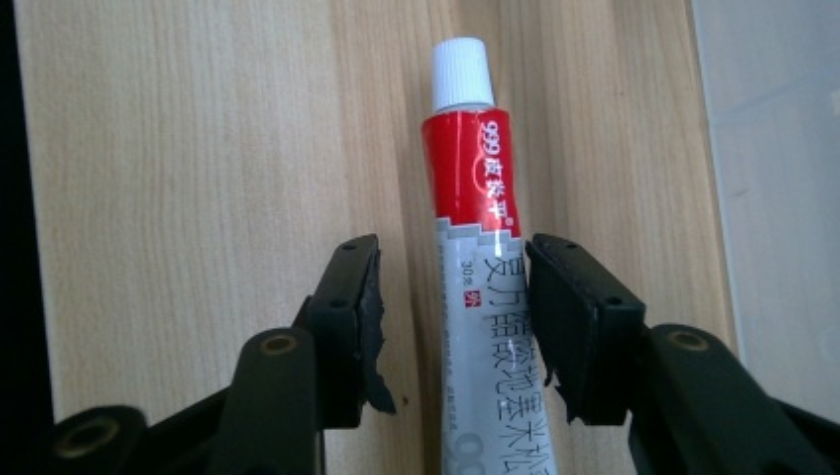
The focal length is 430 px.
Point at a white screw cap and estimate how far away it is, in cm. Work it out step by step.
Location: (462, 88)
Opposite edges: (433, 76), (488, 70)
Apparent span = sqrt((488 - 433)^2 + (76 - 70)^2) = 55 px
True span: about 1.3 cm
Distance from the camera = focal length * true span / apparent span = 430 * 1.3 / 55 = 10.2 cm
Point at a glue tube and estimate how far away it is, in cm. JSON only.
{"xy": [498, 440], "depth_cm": 9.6}
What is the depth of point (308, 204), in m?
0.115
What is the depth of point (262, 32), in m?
0.117
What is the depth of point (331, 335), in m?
0.069
